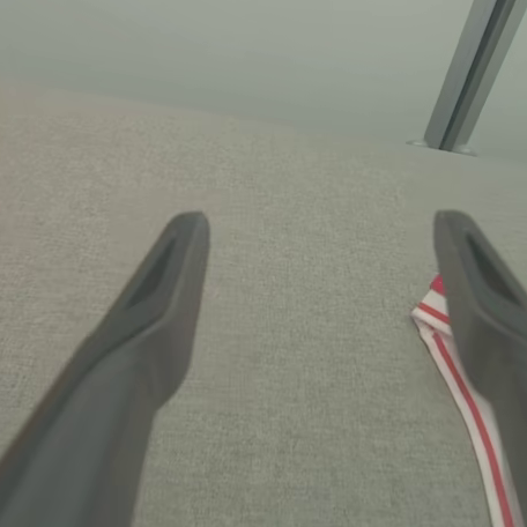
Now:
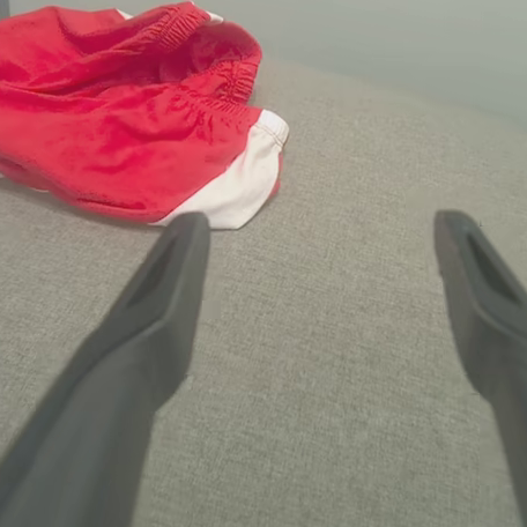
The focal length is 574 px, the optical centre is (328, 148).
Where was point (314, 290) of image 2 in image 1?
out of view
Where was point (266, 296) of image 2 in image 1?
out of view
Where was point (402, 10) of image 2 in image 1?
[186, 8]
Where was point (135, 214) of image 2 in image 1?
out of view
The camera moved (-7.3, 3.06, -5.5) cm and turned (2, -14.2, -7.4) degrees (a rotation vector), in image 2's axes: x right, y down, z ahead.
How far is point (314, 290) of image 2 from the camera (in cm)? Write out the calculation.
In image 1: out of view, so can't triangulate
Depth by eye ≈ 27.1 cm
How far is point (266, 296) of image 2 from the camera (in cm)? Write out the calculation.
In image 1: out of view, so can't triangulate
Depth by eye ≈ 26.4 cm
